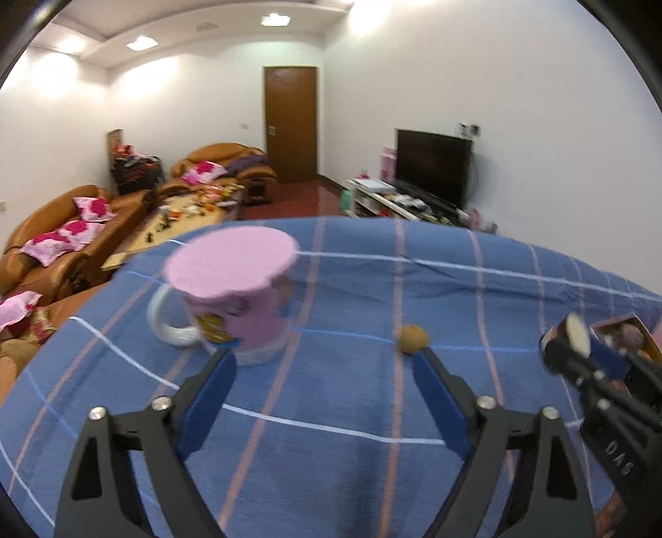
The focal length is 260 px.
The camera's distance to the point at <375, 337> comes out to 0.2 m.
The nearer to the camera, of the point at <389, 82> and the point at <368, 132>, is the point at <389, 82>.
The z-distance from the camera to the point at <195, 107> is 2.8 m.
